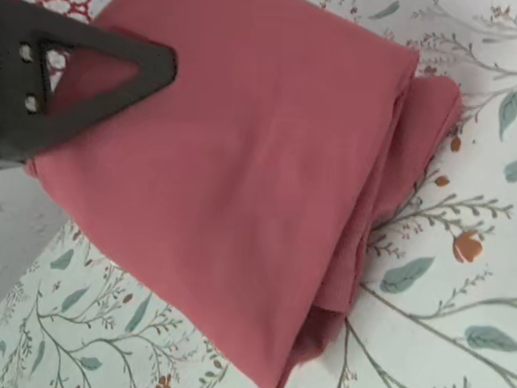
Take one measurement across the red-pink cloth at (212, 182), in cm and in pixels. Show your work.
Real size ≈ 15.4 cm
Edges: (152, 291), (311, 4)
Size in the image = √((311 - 152)² + (291 - 4)²) = 328 px
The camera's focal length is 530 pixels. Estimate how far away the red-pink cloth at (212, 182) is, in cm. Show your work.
Depth = focal length × real size / size in the image = 530 × 15.4 / 328 = 24.9 cm
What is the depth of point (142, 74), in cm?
25.2
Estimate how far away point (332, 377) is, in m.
0.261
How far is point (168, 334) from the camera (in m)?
0.346
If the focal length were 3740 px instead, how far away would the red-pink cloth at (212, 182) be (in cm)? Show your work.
Depth = focal length × real size / size in the image = 3740 × 15.4 / 328 = 175.6 cm
